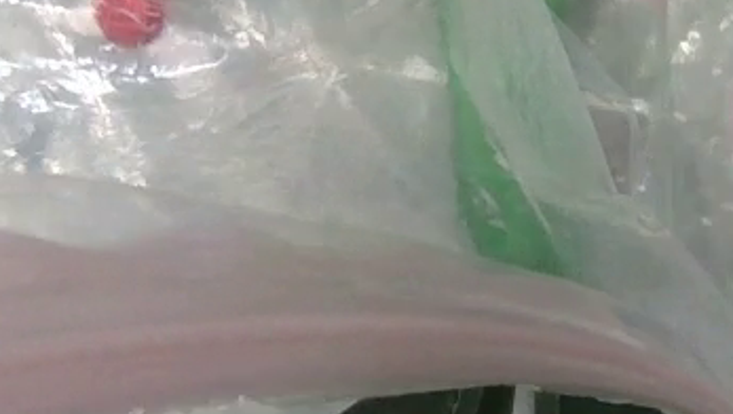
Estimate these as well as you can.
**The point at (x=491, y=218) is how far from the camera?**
Around 160 mm.

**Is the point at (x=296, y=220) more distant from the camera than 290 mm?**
No.

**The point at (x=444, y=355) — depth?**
Around 110 mm.

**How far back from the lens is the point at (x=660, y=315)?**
Around 158 mm.

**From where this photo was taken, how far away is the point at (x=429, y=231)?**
Around 165 mm.

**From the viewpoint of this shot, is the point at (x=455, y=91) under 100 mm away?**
No.

